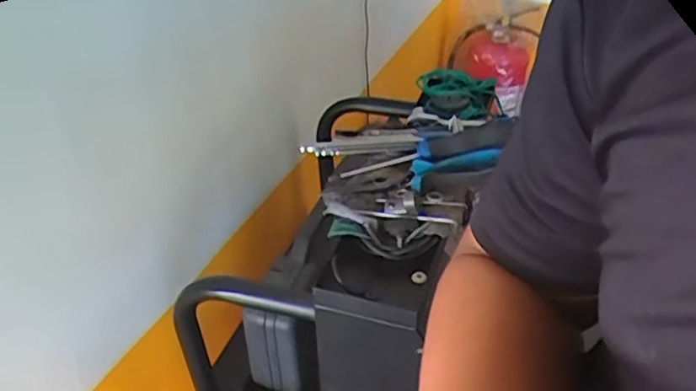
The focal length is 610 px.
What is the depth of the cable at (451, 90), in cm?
78.8
